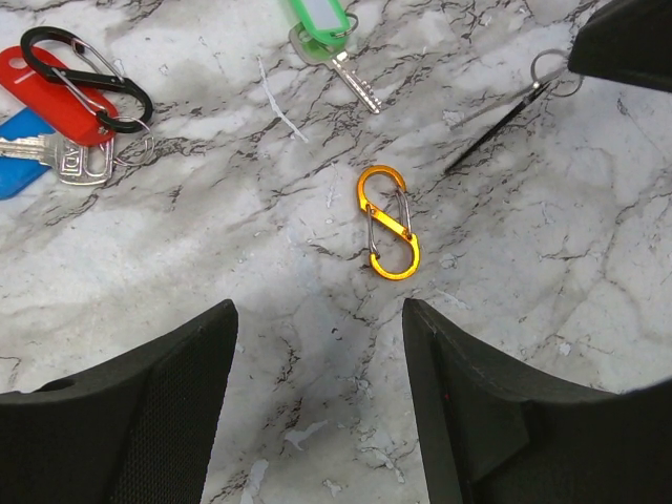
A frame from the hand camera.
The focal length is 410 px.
- Horizontal direction for moving the red key tag near (49, 100) to the green key tag near (326, 20)? (left/right)
- Right
- which way should the gripper go, right or left, to line up with the black carabiner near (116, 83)?
- Left
- From the green key tag near (326, 20), is the red key tag near (49, 100) down or up in the frame?
- Down
- Is a 3 cm forward movement of the gripper going to overshoot the red key tag near (49, 100) with the fingertips? Return a boolean.
- False
